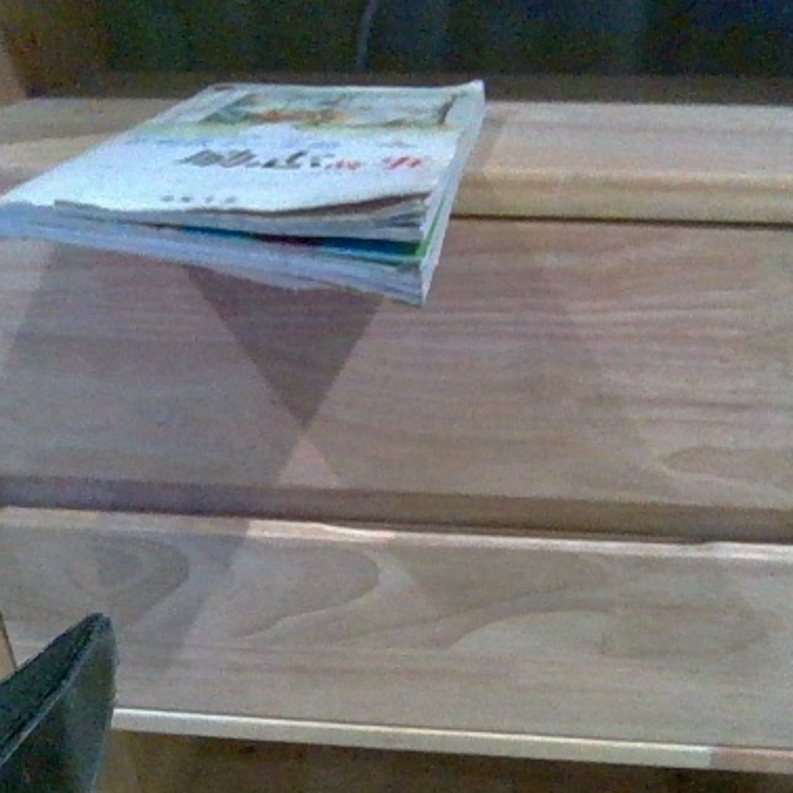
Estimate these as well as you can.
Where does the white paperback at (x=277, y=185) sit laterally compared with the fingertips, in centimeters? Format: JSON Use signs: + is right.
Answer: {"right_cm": -4.1}
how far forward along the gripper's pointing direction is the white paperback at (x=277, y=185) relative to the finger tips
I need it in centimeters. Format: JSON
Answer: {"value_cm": 19.4}
